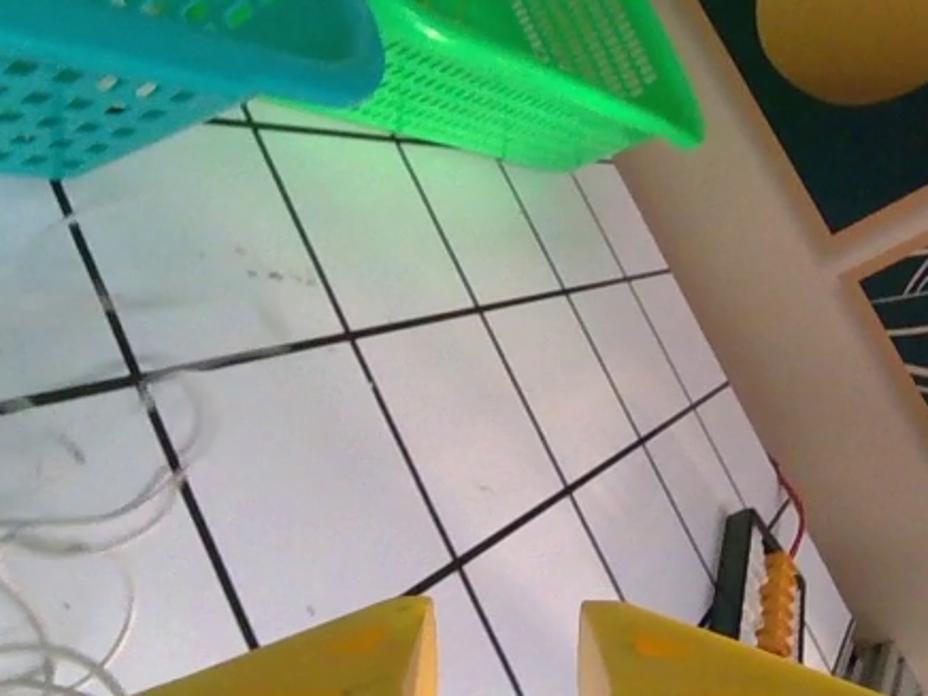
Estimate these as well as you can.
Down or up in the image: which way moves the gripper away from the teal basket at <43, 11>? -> Down
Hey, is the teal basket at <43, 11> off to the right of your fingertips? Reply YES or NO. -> NO
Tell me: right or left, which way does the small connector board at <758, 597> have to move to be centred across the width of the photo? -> Left
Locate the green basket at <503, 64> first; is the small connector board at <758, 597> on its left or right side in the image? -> Right
